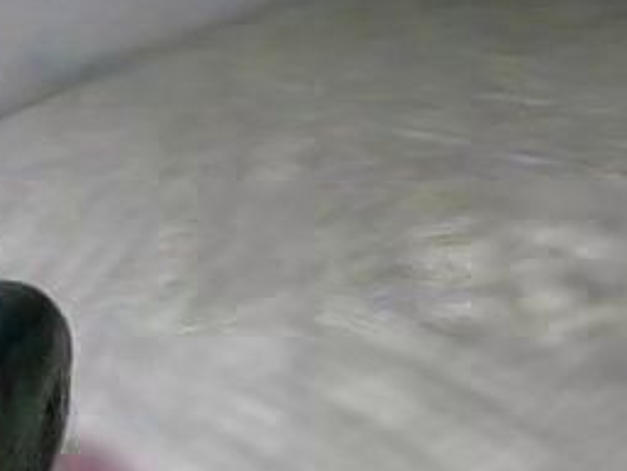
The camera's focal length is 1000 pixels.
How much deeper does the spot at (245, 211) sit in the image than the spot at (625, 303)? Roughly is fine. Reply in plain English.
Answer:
0.27 metres farther.
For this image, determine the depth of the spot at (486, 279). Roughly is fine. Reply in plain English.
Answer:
Close to 0.85 metres.
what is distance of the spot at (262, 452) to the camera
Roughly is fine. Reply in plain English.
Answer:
It's about 0.70 metres away.
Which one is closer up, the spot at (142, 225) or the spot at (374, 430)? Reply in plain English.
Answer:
Should be the spot at (374, 430).
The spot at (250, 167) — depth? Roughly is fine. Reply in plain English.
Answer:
I'd say 1.16 metres.
